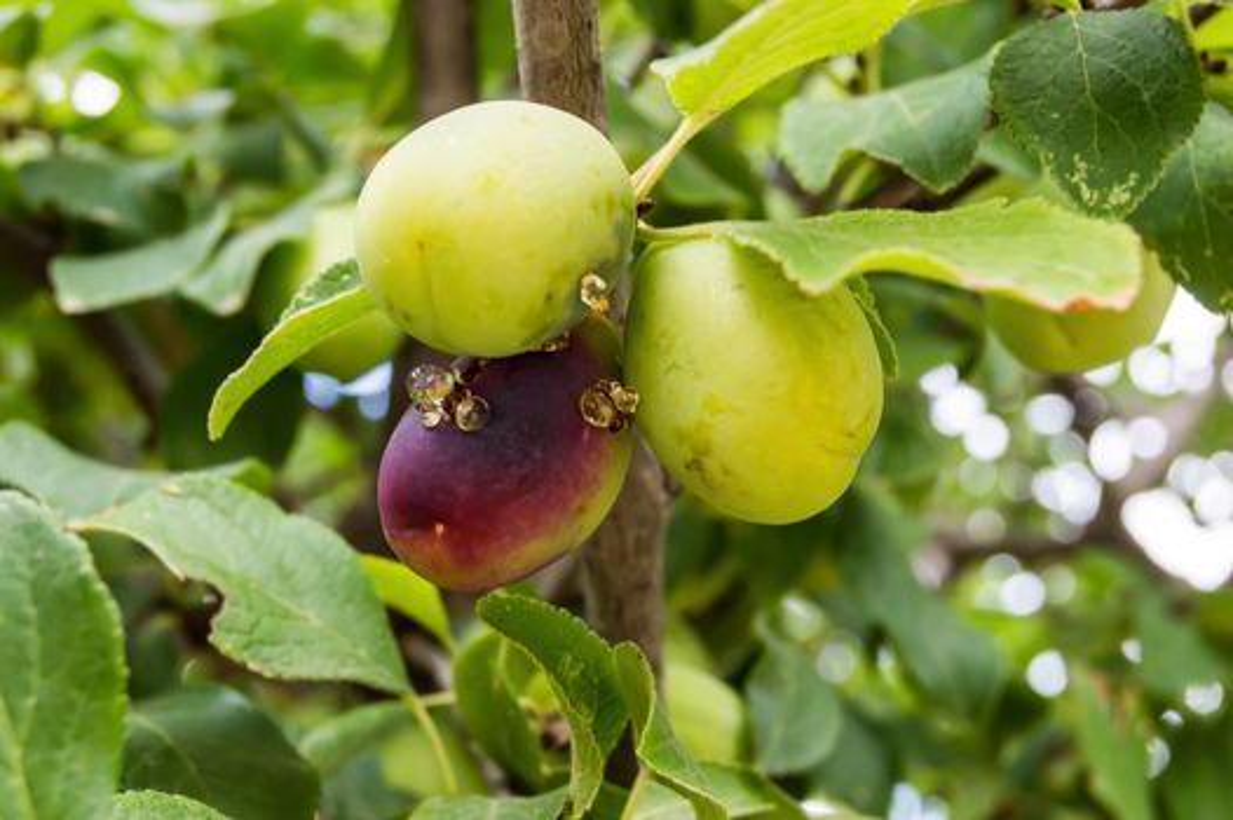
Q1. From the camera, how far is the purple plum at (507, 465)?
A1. Around 35.3cm

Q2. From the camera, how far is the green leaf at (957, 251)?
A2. Around 32.2cm

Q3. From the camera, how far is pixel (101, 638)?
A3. Around 32.6cm

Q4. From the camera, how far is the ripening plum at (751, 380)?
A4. Around 33.7cm

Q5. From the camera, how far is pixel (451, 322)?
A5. Around 33.6cm

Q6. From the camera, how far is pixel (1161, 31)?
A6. Around 40.7cm

